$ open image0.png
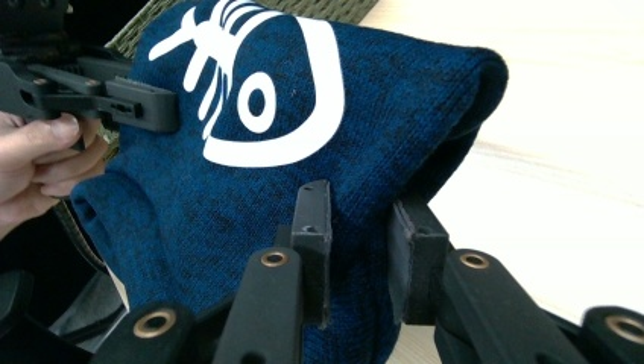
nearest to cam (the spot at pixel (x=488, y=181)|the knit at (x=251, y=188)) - the knit at (x=251, y=188)
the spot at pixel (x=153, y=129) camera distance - 18.4 cm
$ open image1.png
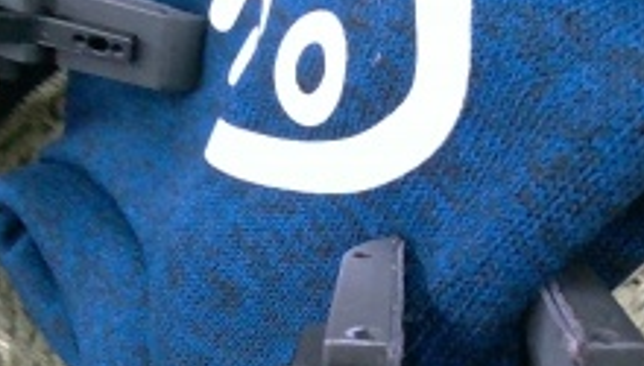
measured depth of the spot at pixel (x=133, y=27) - 19.0 cm
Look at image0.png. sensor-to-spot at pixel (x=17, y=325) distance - 41.3 cm
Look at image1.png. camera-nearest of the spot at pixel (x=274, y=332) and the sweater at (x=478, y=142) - the sweater at (x=478, y=142)
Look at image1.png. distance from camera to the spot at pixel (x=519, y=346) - 8.9 cm
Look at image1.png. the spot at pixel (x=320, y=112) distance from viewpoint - 13.2 cm
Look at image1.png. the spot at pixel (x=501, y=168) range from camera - 9.1 cm
